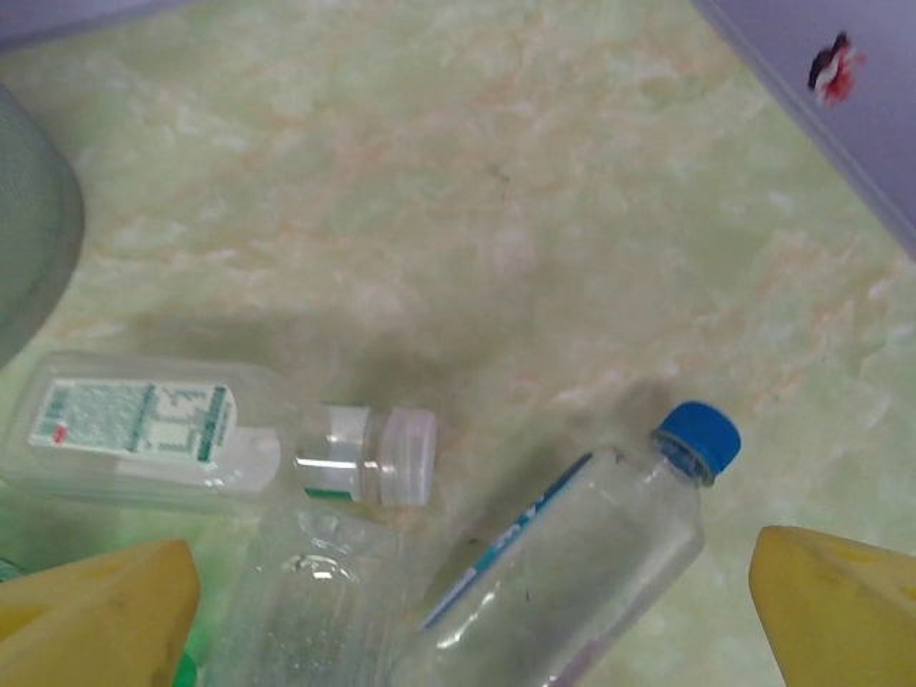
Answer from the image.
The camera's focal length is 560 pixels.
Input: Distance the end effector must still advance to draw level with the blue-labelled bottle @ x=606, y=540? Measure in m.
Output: 0.084
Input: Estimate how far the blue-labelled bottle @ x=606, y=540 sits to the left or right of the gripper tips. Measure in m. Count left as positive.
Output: -0.050
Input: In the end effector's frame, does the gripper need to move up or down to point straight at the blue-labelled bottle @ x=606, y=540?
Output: down
